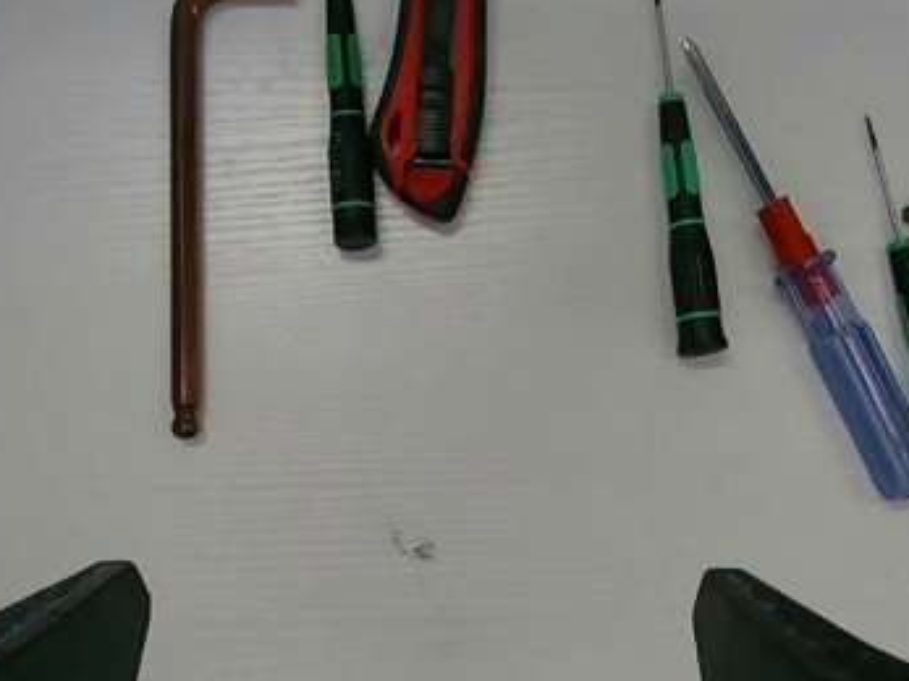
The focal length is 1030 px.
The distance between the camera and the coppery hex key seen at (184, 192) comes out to 0.382 meters.
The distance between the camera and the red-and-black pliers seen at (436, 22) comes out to 0.370 meters.
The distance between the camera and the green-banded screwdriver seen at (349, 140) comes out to 0.373 meters.
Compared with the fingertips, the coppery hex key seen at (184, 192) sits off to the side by 0.097 meters left.
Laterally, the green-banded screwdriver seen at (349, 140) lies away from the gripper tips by 0.035 meters left.
